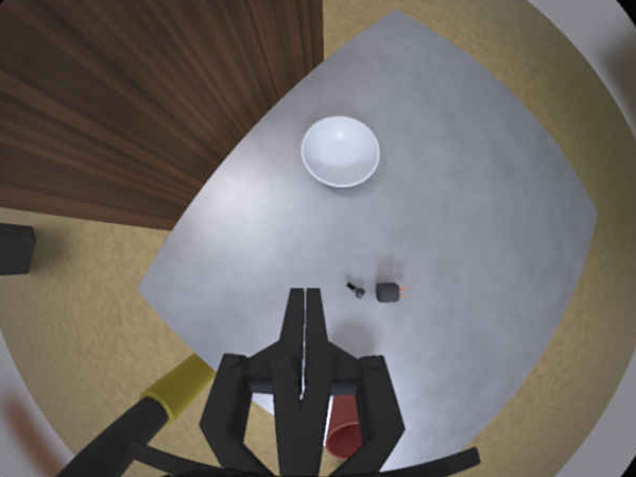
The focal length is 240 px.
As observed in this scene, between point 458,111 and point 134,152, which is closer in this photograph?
point 458,111

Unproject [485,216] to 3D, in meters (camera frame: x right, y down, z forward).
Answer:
(0.284, -0.038, 0.341)

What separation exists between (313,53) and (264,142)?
577 mm

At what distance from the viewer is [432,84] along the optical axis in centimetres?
35.5

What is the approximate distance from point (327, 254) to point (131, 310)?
145.0 centimetres

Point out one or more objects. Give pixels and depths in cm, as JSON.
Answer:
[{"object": "plug", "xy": [389, 292], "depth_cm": 30.3}, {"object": "cup", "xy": [346, 435], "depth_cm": 27.8}, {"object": "bolt", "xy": [356, 290], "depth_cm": 33.0}, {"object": "bowl", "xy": [340, 151], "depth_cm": 34.7}]

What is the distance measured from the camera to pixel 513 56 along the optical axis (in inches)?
45.30

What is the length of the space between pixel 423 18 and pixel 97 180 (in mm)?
2162

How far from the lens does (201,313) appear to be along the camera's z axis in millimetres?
345

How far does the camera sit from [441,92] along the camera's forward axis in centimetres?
35.3

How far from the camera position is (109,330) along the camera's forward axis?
112.1cm

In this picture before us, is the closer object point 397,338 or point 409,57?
point 397,338

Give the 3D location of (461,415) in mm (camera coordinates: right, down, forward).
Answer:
(282, 341, 323)

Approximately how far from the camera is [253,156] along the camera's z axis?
35.5 cm

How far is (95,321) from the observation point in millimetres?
1127

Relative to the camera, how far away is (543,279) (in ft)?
1.088

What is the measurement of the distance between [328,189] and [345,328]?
0.206 m
